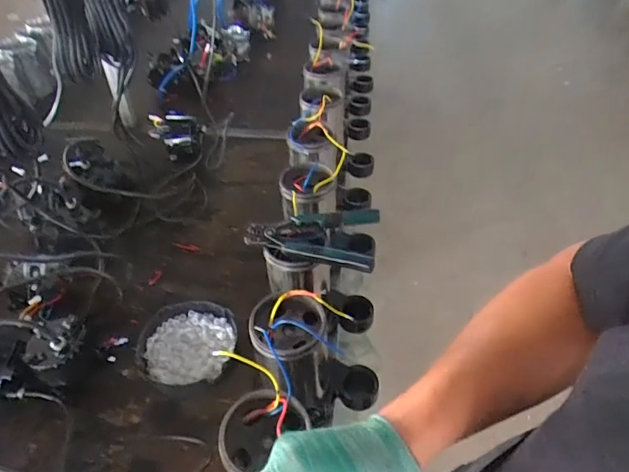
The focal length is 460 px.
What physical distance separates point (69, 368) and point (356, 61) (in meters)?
1.067

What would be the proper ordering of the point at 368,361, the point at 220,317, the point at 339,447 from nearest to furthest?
the point at 339,447, the point at 220,317, the point at 368,361

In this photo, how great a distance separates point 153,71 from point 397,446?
1.245 meters

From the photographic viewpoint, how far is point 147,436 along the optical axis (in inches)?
24.96

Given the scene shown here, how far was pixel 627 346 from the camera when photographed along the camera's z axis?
0.785 feet

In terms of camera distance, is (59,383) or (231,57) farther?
(231,57)

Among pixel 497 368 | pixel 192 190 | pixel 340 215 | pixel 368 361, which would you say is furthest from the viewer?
pixel 368 361

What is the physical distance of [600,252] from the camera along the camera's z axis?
365 mm

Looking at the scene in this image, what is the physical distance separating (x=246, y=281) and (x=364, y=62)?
86.9 cm

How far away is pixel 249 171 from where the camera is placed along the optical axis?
104.9 centimetres

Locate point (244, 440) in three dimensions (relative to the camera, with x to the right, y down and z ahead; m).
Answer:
(-0.072, 0.209, 0.468)

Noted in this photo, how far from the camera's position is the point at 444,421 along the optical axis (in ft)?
1.121

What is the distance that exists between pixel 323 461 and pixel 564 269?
26.1 centimetres

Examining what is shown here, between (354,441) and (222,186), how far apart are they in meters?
0.771

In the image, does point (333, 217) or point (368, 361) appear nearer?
point (333, 217)

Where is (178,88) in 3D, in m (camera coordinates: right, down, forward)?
(-0.381, -0.413, 1.285)

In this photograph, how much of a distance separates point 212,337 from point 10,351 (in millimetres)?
282

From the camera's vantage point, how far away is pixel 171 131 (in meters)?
1.013

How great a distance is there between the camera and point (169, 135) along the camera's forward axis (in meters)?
1.024

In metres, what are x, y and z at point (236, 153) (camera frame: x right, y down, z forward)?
(-0.188, -0.198, 1.099)

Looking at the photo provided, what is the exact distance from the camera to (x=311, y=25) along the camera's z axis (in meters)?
1.006

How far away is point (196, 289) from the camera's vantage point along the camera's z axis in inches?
32.36

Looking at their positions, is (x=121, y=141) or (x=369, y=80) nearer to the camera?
(x=121, y=141)
